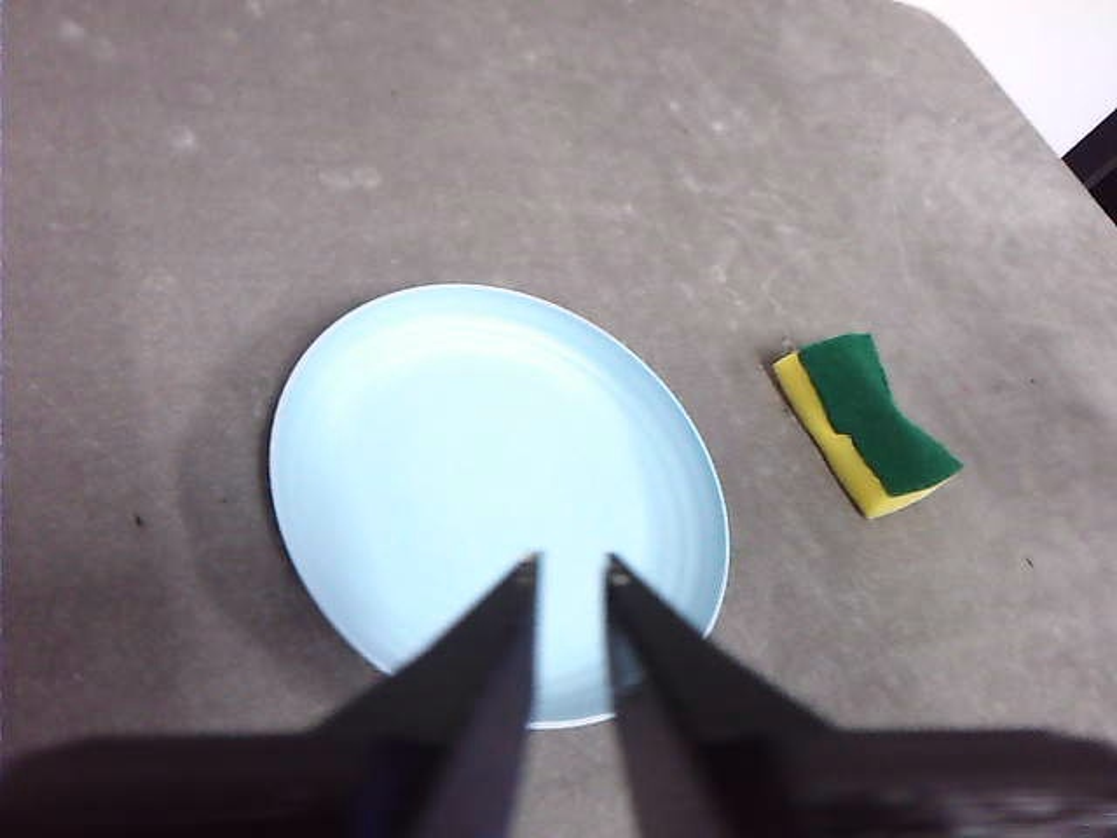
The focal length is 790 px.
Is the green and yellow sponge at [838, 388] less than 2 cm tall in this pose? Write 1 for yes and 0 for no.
0
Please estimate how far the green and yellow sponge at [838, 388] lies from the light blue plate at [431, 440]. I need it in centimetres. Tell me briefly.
Approximately 24.5 cm.
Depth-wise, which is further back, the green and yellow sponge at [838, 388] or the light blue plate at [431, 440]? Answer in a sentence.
The more distant is the green and yellow sponge.
